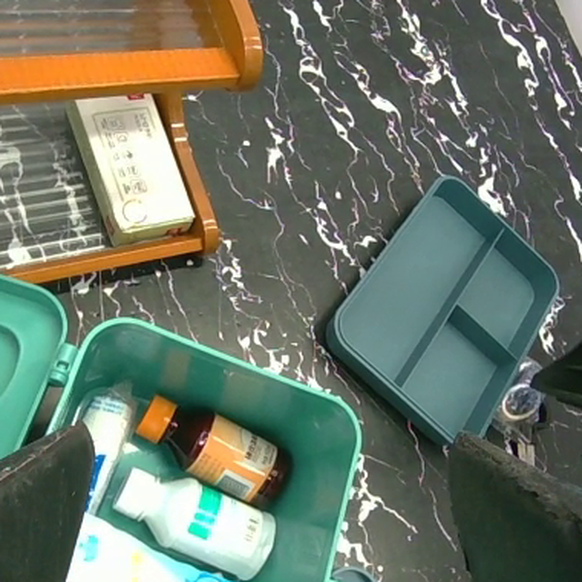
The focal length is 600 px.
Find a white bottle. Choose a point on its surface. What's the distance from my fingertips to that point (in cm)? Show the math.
Where the fingertips would meet: at (266, 443), depth ≈ 14.9 cm
White bottle: at (190, 516), depth ≈ 36.4 cm
Ahead = object depth - fingertip depth = 36.4 - 14.9 = 21.5 cm
Right of the fingertips ≈ -4.9 cm
Down from the fingertips ≈ 7.2 cm
Total distance = √(ahead² + right² + down²) = √(21.5² + (-4.9)² + 7.2²) = 23.2 cm
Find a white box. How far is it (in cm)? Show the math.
Position in the image: (123, 141)
Opposite edges: (89, 180), (172, 152)
Span in the image = √((172 - 89)² + (180 - 152)²) = 88 px
Real span ≈ 6.2 cm
Depth = focal length × real span / span in the image = 600 × 6.2 / 88 = 42.3 cm
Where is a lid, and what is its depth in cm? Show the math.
Position in the image: (160, 409)
Opposite edges: (146, 439), (167, 400)
Span in the image = √((167 - 146)² + (439 - 400)²) = 44 px
Real span ≈ 2.8 cm
Depth = focal length × real span / span in the image = 600 × 2.8 / 44 = 38.2 cm
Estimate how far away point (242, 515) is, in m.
0.38
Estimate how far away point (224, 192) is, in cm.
48.5
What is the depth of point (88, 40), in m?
0.30
